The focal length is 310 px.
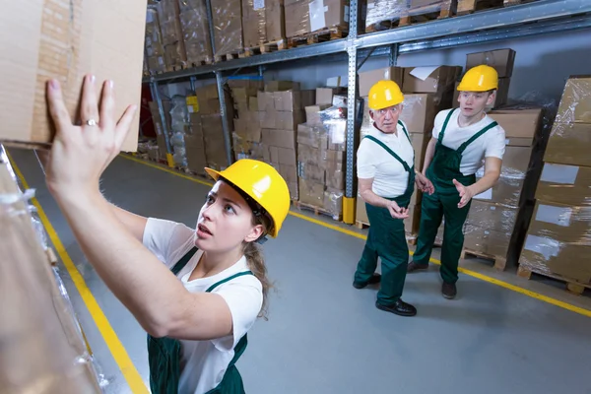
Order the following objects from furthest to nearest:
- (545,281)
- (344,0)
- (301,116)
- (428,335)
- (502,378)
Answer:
(301,116), (344,0), (545,281), (428,335), (502,378)

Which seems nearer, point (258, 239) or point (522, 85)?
point (258, 239)

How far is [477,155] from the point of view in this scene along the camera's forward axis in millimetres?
2807

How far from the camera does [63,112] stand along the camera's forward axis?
1.79ft

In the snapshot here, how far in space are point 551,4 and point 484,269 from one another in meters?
2.59

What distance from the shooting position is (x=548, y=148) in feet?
9.41

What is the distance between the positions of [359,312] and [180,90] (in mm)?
9353

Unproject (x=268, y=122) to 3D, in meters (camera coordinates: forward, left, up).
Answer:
(5.39, 0.48, 1.31)

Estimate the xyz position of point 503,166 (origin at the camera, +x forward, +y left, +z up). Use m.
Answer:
(3.22, -2.20, 0.32)

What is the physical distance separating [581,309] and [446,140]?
1.97 m

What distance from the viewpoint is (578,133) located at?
8.81 feet

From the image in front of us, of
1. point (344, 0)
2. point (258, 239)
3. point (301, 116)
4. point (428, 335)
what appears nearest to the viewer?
point (258, 239)

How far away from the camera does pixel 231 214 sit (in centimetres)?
114

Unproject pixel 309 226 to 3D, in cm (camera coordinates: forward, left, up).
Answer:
(477, -22, -45)

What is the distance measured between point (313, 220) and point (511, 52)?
3.26 meters

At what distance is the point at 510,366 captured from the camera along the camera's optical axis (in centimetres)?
229

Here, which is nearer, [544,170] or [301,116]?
[544,170]

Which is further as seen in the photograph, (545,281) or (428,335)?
(545,281)

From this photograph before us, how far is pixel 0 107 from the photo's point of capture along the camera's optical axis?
1.65ft

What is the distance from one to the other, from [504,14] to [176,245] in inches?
130

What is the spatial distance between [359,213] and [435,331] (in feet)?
6.85

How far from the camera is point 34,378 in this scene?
401mm

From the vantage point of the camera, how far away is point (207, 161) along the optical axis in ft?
23.9
